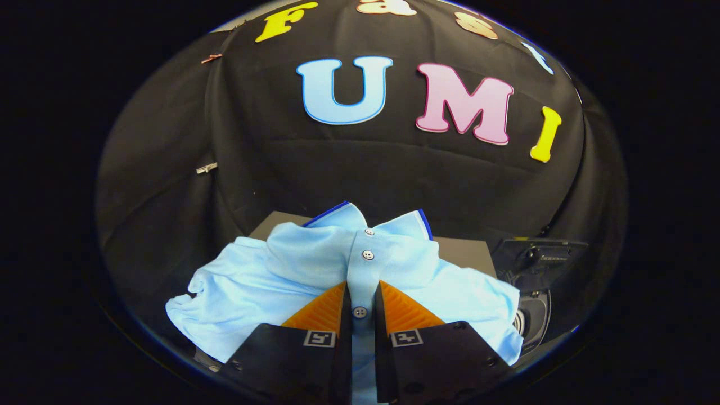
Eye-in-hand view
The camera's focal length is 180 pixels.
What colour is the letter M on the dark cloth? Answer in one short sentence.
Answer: The letter M is pink.
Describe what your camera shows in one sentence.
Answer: A light blue collared shirt with buttons lies in front of my gripper's two fingers, with a dark cloth behind it carrying colourful cut-out letters.
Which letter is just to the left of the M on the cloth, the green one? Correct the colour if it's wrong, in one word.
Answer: Blue
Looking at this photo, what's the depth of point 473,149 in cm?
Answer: about 59.3 cm
